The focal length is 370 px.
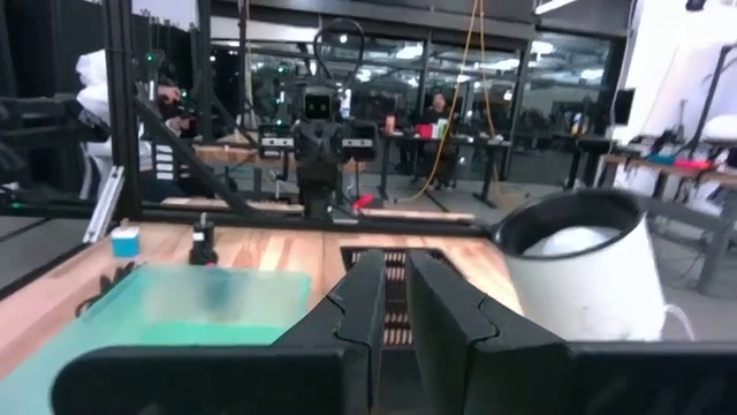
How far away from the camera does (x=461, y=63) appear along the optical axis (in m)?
3.917

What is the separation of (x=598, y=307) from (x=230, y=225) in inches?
25.03

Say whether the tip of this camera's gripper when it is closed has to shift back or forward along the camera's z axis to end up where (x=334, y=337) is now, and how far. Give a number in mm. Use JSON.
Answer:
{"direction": "back", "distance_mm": 49}

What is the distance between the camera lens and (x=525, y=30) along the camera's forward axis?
3.871 meters

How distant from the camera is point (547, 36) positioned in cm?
389.7

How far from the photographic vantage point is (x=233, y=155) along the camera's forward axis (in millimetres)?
1592

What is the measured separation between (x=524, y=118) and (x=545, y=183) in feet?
2.558

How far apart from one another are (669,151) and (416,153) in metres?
2.071

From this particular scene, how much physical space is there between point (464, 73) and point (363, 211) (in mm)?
3566

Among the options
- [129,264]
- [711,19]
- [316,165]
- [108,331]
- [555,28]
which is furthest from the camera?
[555,28]

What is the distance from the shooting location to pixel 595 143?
328.3 centimetres

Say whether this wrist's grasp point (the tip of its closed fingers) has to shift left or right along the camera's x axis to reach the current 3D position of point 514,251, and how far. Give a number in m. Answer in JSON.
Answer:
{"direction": "right", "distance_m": 0.116}

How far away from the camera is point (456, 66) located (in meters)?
3.913

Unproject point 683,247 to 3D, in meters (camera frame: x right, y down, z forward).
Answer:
(2.416, 0.308, 2.838)

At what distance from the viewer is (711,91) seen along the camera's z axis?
9.907ft

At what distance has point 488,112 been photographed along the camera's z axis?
401.7cm

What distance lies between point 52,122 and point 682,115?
423.6 cm

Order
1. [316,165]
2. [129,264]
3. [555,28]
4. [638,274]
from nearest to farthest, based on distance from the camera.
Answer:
[638,274] < [129,264] < [316,165] < [555,28]

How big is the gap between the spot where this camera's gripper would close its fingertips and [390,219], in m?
0.702

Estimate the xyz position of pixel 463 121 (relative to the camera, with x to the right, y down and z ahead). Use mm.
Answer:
(1040, -923, 4064)

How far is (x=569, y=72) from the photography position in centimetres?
398.0

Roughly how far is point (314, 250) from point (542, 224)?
0.417 meters

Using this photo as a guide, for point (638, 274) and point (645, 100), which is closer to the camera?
point (638, 274)

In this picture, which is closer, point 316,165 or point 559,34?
point 316,165

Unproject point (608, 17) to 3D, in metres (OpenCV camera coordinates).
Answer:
(2.495, -1.953, 3.840)

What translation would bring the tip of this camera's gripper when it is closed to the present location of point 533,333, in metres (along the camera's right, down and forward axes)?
(0.017, 0.002, -0.047)

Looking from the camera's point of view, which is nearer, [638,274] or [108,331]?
[638,274]
